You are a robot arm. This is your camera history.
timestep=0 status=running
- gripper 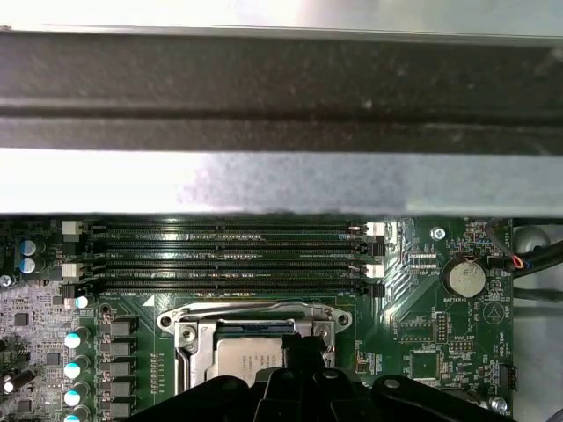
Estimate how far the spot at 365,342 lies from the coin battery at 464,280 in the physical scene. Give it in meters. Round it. 0.06m
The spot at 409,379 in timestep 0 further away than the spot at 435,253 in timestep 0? No
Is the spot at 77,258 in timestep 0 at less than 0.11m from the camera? No
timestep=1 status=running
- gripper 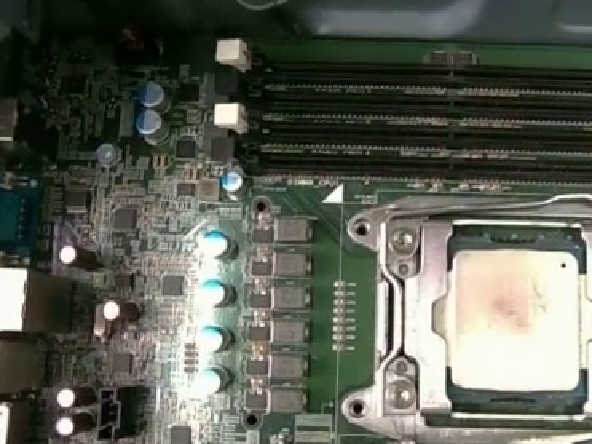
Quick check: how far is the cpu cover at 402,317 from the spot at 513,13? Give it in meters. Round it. 0.10m
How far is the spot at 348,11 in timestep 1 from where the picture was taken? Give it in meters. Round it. 0.20m
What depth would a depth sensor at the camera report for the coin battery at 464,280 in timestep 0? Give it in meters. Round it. 0.18m
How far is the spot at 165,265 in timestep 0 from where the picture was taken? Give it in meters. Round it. 0.18m
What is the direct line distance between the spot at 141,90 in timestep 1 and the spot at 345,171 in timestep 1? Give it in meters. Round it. 0.07m
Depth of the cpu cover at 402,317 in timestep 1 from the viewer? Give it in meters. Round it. 0.19m
